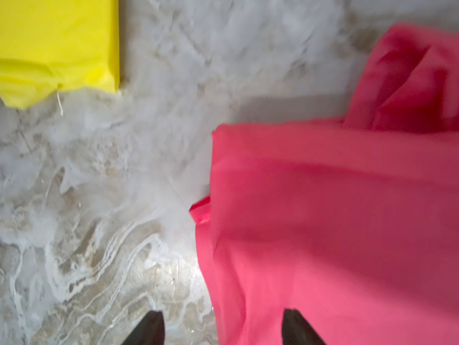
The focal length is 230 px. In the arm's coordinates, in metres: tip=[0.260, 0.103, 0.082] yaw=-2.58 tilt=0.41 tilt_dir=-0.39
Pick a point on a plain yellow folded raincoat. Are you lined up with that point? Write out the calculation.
Plain yellow folded raincoat: at (7, 33)
Spot straight below the gripper: (242, 278)
Gap right in the image: about -0.175 m
Gap up in the image: about 0.144 m
Image right, in the arm's axes = (cos(yaw), sin(yaw)) = (cos(-2.58), sin(-2.58)) = (-0.846, -0.533)
Image up, in the arm's axes = (-sin(yaw), cos(yaw)) = (0.533, -0.846)
Move = gap right * image right + gap up * image up = -0.175 * (-0.846, -0.533) + 0.144 * (0.533, -0.846) = (0.225, -0.029) m
Goal = tip + move = (0.260, 0.103) + (0.225, -0.029) = (0.485, 0.074) m
Length of the move = sqrt(0.225^2 + (-0.029)^2) = 0.227 m
Lined up (within 0.02 m)? 0.227 >= 0.02, so no
